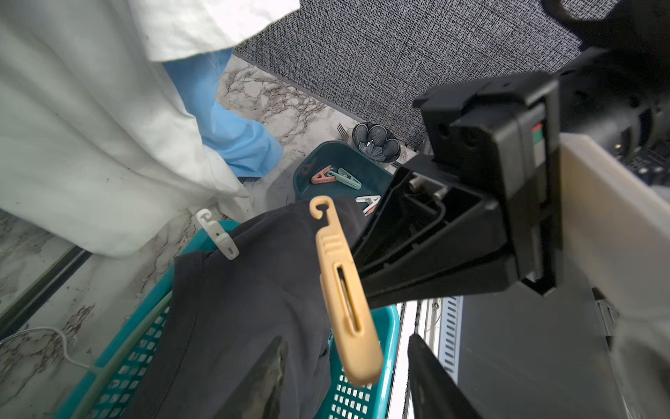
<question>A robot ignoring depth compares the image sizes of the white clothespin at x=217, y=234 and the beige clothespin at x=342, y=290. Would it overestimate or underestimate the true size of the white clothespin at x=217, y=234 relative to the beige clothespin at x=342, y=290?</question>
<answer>underestimate</answer>
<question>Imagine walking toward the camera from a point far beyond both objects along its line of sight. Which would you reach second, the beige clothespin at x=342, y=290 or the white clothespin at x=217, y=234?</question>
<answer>the beige clothespin</answer>
